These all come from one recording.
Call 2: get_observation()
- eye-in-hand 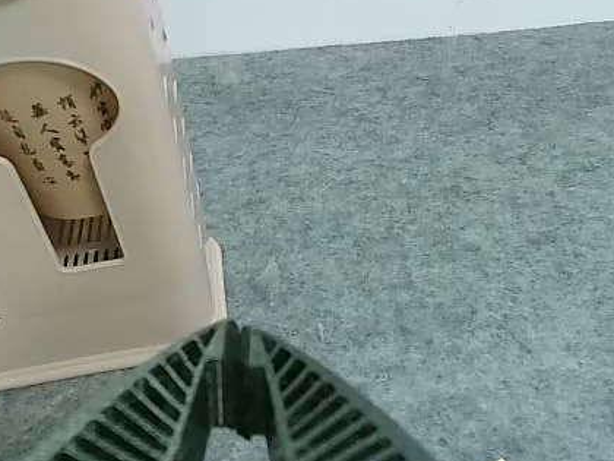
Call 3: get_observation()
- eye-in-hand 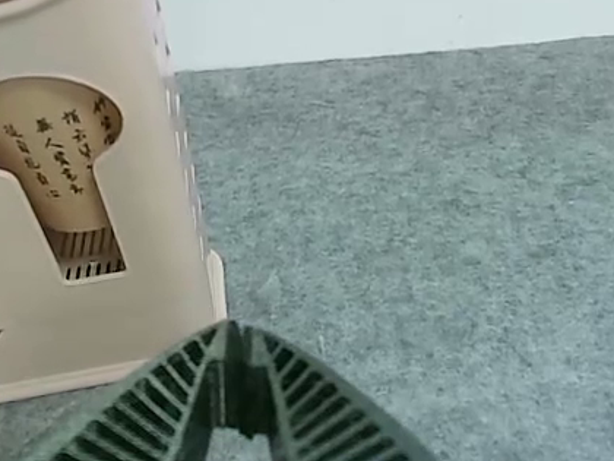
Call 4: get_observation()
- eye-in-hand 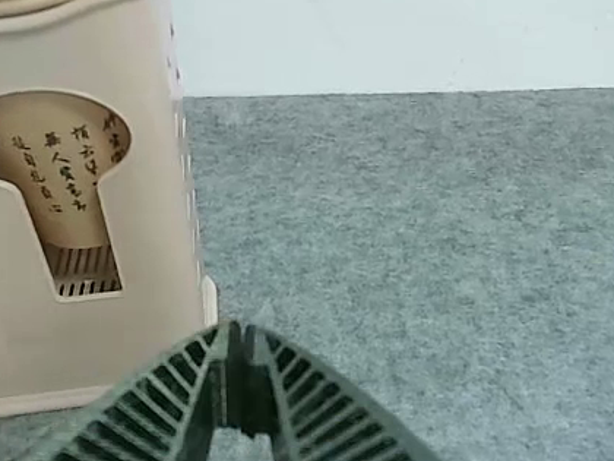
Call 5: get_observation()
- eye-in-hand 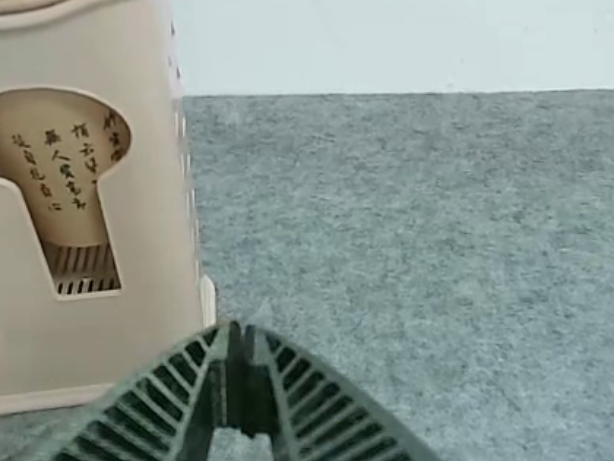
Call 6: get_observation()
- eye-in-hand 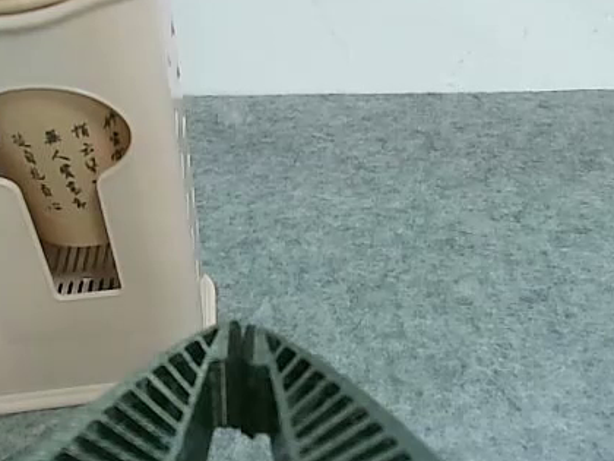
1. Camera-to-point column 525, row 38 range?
The scene depth at point column 525, row 38 is 43.8 cm.
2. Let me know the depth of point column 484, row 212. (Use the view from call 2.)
Point column 484, row 212 is at a depth of 31.3 cm.
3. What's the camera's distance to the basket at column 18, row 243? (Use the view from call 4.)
The basket at column 18, row 243 lies at roughly 20.4 cm from the camera.
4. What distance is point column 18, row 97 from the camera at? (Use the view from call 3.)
Along the camera's viewing axis, point column 18, row 97 is 17.7 cm out.
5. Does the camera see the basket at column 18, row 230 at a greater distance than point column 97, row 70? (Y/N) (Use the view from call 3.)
Y.
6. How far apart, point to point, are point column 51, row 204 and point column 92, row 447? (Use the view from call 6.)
The vector from point column 51, row 204 to point column 92, row 447 has a length of 12.7 cm.
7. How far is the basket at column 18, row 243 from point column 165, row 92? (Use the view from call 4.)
The direct distance between the basket at column 18, row 243 and point column 165, row 92 works out to 6.8 cm.
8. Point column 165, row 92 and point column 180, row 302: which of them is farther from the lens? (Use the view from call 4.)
Comparing point column 180, row 302 and point column 165, row 92, the more distant object is point column 180, row 302.
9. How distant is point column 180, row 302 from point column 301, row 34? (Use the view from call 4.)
Measured point to point, point column 301, row 34 and point column 180, row 302 are 26.0 cm apart.
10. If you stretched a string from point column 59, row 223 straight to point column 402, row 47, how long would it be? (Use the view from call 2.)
A straight line from point column 59, row 223 to point column 402, row 47 would be 29.6 cm long.
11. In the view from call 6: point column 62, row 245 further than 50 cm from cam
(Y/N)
N.
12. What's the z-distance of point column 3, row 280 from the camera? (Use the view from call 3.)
Along the camera's viewing axis, point column 3, row 280 is 21.8 cm out.
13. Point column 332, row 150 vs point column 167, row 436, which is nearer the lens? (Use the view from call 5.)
Looking at point column 332, row 150 and point column 167, row 436, the camera sits closer to point column 167, row 436.
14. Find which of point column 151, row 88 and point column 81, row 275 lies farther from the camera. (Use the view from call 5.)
Between point column 151, row 88 and point column 81, row 275, the greater distance from the camera belongs to point column 81, row 275.
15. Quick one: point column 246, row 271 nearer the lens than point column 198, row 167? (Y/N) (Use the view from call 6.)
Y.
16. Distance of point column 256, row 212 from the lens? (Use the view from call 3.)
The camera is separated from point column 256, row 212 by 33.5 cm.
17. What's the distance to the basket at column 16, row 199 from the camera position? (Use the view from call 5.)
The scene depth at the basket at column 16, row 199 is 19.3 cm.
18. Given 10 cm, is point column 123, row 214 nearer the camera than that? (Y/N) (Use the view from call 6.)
N.
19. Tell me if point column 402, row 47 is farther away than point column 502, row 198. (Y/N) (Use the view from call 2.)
Y.
